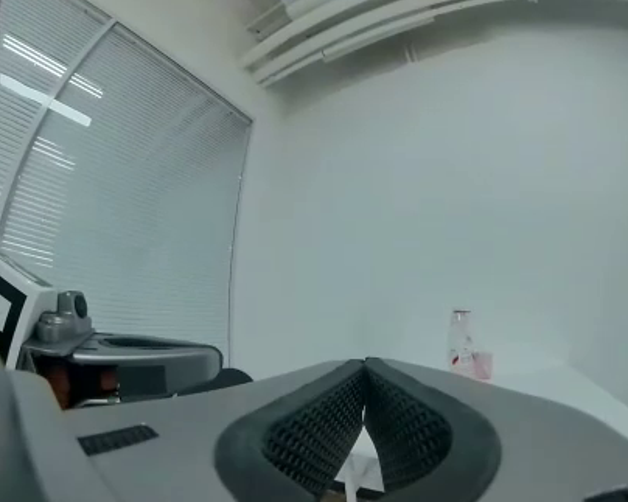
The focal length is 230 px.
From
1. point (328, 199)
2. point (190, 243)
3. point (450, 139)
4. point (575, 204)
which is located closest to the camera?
point (575, 204)

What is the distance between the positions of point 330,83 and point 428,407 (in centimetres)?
208.8

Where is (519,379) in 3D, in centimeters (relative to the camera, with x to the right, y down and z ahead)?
(73.2, 50.0, 59.5)

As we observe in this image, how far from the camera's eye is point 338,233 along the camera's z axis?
130.0 cm

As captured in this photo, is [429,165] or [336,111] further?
[336,111]

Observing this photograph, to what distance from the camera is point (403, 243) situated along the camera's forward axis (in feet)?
3.491

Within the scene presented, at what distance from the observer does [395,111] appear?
122.8 cm

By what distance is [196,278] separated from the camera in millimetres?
1202

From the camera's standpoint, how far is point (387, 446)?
7.1cm

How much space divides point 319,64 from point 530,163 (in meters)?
1.902

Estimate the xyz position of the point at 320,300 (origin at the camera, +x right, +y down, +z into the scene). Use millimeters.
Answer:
(34, 273, 1283)

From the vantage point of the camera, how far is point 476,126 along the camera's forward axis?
91.9 cm

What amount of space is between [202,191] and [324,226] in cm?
70.8

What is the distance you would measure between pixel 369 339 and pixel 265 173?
1.280 metres

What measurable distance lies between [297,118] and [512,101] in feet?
4.933

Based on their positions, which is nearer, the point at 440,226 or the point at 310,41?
the point at 440,226

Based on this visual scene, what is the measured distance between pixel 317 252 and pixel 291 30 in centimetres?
146.2

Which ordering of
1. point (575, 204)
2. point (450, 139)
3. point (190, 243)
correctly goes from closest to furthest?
1. point (575, 204)
2. point (450, 139)
3. point (190, 243)

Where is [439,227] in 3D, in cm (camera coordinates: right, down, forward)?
(57.1, -10.8, 97.2)

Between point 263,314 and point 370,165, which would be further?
point 263,314

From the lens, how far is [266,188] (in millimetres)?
1628

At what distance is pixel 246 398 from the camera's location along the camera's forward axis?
69 millimetres

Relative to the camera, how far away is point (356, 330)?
1.125m
